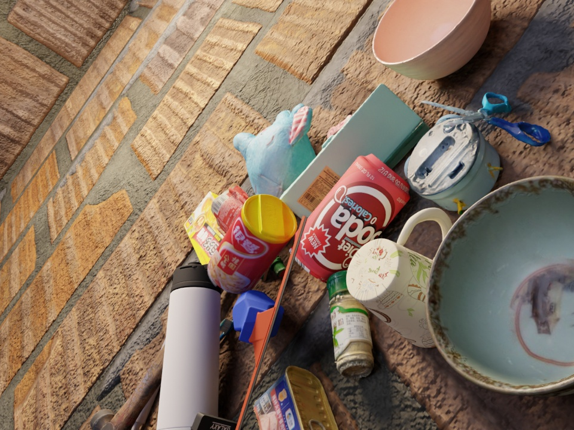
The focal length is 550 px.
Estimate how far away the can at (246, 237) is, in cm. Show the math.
Edges: (280, 200), (224, 290)
Real size ≈ 12.8 cm
Apparent size = √((280 − 224)² + (290 − 200)²) = 106 px
Distance from the camera = focal length × real size / apparent size = 550 × 12.8 / 106 = 66.4 cm
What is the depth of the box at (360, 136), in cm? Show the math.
Edges: (405, 103), (300, 217)
Real size ≈ 18.7 cm
Apparent size = √((405 − 300)² + (217 − 103)²) = 155 px
Distance from the camera = focal length × real size / apparent size = 550 × 18.7 / 155 = 66.4 cm
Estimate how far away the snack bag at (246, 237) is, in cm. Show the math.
Edges: (281, 199), (223, 290)
Real size ≈ 14.4 cm
Apparent size = √((281 − 223)² + (290 − 199)²) = 108 px
Distance from the camera = focal length × real size / apparent size = 550 × 14.4 / 108 = 73.3 cm
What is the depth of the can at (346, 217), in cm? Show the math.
Edges: (390, 168), (305, 271)
Real size ≈ 15.0 cm
Apparent size = √((390 − 305)² + (271 − 168)²) = 134 px
Distance from the camera = focal length × real size / apparent size = 550 × 15.0 / 134 = 61.6 cm
